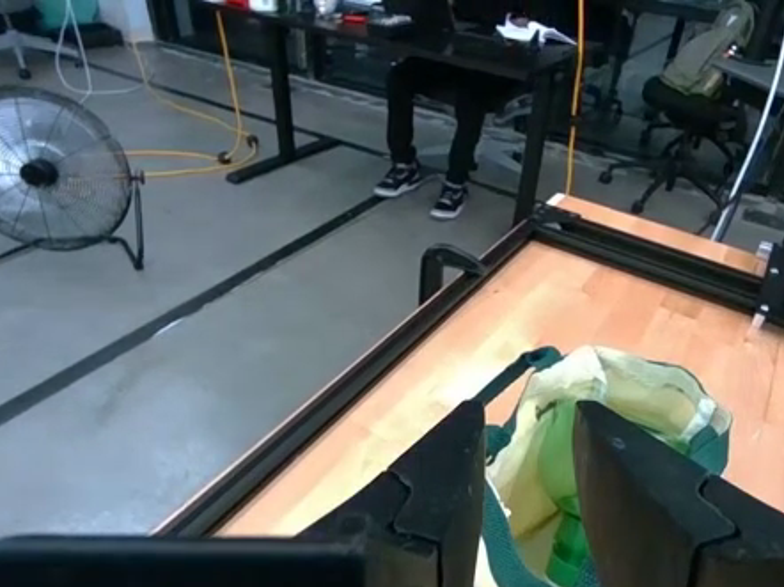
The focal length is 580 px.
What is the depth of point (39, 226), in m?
2.03
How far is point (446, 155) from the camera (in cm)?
331.1
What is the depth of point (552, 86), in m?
2.32
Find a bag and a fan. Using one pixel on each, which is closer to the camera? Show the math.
Bag: at (690, 73), depth ≈ 296.0 cm
Fan: at (45, 180), depth ≈ 200.4 cm
Compare the depths: 200.4 < 296.0
Closer to the camera: fan
